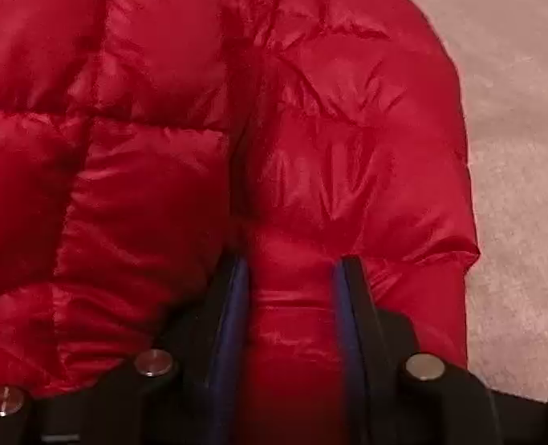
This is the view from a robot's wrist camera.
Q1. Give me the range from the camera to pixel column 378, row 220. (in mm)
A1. 121 mm

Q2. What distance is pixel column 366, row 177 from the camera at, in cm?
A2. 12.4 cm

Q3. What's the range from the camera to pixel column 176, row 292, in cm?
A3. 9.5 cm

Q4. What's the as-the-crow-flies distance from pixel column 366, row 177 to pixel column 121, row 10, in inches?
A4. 2.8 in

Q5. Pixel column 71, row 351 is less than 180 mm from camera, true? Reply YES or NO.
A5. YES

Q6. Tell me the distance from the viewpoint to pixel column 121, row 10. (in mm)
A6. 81 mm

